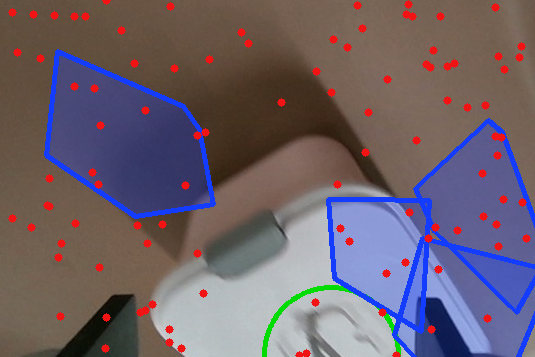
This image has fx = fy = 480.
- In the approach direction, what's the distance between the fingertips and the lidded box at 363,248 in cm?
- 22.4 centimetres
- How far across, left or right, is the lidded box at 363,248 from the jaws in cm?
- 5.8 centimetres right
